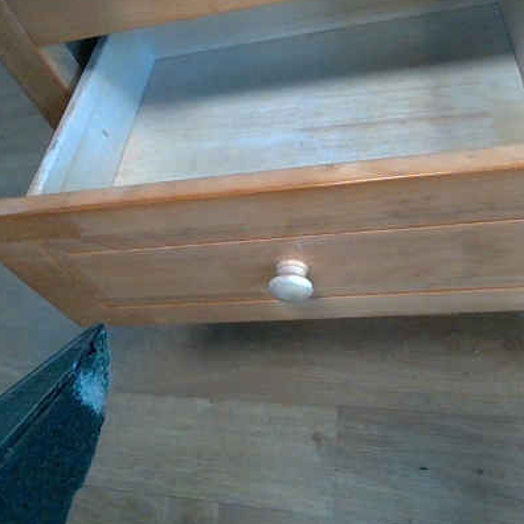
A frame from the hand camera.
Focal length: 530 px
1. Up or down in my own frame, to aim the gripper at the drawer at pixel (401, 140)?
Move down.
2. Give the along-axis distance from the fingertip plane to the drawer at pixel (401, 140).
11.6 in forward.
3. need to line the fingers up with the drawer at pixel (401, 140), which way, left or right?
Confirmed: right.
